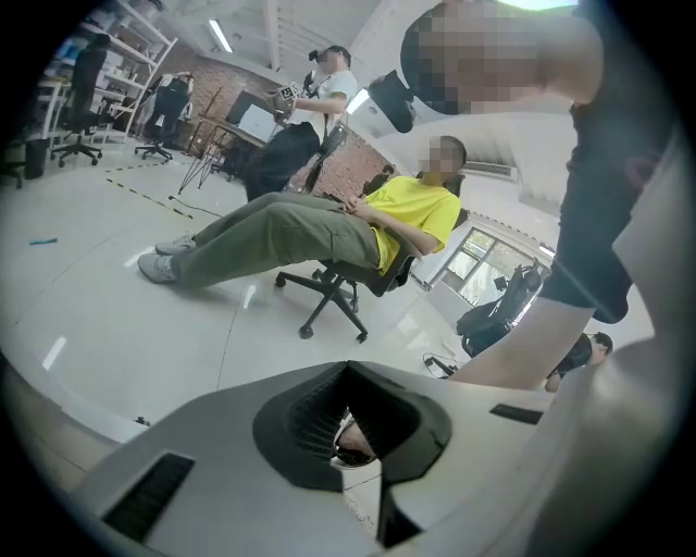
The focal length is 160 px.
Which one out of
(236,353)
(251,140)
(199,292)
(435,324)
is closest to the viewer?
(236,353)

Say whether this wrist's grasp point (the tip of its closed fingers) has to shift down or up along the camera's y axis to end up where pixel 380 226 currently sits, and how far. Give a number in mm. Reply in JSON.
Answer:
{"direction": "up", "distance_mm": 276}

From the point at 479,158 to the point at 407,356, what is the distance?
3.599 m

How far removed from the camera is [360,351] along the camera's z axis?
35.84 inches

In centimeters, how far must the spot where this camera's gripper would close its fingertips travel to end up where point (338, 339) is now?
83.6

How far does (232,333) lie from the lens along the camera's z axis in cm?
55.1

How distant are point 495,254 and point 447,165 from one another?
5.051m

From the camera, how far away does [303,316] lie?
0.882 meters

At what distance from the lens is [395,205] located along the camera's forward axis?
2.555 feet

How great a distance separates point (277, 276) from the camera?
0.949 meters

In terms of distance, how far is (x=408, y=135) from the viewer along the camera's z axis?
288.5cm

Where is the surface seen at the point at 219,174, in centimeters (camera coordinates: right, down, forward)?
(-232.6, -189.2, 224.7)

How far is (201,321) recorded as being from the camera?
0.498 meters

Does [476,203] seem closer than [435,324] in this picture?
No

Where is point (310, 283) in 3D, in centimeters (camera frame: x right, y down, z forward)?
(-22.2, 2.8, 97.3)

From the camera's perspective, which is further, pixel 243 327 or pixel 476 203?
pixel 476 203

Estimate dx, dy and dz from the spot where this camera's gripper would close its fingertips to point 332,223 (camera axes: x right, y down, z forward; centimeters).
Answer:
(-6.2, -24.8, 45.3)

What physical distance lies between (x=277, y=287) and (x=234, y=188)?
230.1 centimetres

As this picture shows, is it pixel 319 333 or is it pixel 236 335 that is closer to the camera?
pixel 236 335

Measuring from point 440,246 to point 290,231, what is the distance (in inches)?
24.12

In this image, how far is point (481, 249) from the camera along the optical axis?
4.311 metres

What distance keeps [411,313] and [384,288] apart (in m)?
1.657

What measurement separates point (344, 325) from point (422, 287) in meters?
4.761

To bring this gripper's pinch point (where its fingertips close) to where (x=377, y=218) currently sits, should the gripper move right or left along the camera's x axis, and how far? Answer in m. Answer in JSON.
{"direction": "right", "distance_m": 0.119}

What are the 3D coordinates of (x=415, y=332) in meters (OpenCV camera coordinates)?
(0.743, 0.584, 1.674)

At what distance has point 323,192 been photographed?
13.191 ft

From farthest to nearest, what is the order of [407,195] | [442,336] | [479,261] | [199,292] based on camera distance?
[479,261] → [442,336] → [407,195] → [199,292]
